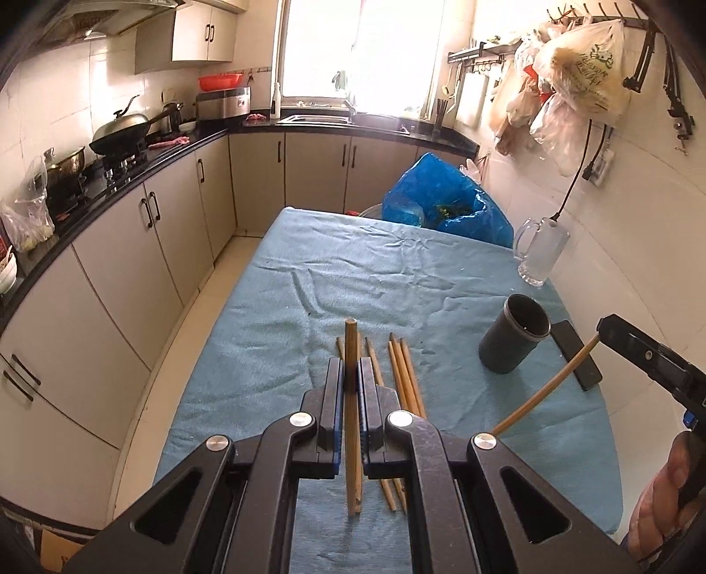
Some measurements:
(1) Between the dark cylindrical utensil holder near (513, 339) and the blue bag near (445, 205), which is at greater depth?
Solution: The farther one is the blue bag.
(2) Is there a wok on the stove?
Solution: Yes, there is.
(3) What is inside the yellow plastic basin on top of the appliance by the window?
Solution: The basin on top of the appliance is red, not yellow, and its contents can't be seen.
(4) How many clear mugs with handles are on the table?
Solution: There is one clear mug with a handle on the table.
